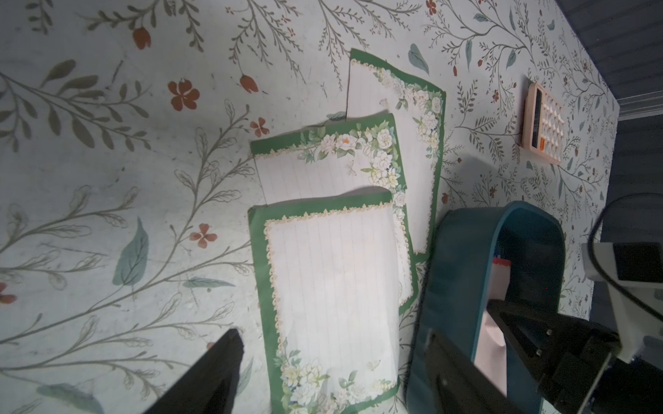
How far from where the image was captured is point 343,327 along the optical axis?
0.666 feet

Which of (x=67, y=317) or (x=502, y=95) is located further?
(x=502, y=95)

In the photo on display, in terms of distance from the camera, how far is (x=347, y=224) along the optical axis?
19.9 cm

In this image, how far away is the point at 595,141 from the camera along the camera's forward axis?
48.7cm

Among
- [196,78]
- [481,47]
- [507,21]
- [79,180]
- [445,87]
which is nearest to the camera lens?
[79,180]

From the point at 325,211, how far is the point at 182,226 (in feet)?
0.314

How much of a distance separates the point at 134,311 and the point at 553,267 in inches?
15.78

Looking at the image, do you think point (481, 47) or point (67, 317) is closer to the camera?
point (67, 317)

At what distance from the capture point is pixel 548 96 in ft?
1.106

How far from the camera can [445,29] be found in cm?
24.5

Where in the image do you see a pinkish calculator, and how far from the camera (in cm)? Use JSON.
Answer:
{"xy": [543, 125], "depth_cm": 33.2}

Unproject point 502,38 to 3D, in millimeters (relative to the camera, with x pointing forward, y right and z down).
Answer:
(297, 214, -198)

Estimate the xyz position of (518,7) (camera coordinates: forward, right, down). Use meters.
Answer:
(0.310, 0.244, -0.244)

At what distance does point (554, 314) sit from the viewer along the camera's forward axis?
0.228 m

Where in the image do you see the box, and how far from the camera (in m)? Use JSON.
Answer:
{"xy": [456, 269], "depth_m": 0.221}

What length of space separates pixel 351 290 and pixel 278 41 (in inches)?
7.33

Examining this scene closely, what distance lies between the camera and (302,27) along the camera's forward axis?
171 mm

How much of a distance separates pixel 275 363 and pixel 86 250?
132 millimetres

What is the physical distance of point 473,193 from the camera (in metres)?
0.287
